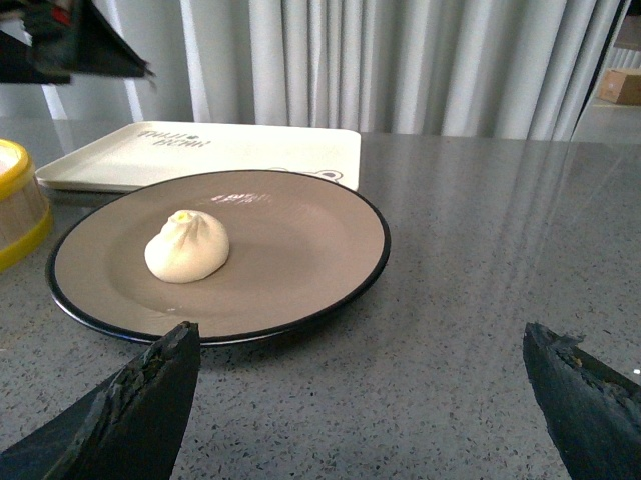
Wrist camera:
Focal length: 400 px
[request] What lateral offset separates the steamer basket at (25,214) from the gripper's fingertips, in metres?
[reply] 0.259 m left
[request] please estimate depth for the steamer basket
I need it in metres.
[reply] 0.335 m
